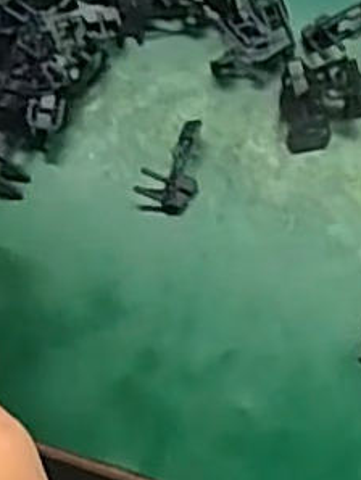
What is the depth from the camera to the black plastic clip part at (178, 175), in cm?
47.8
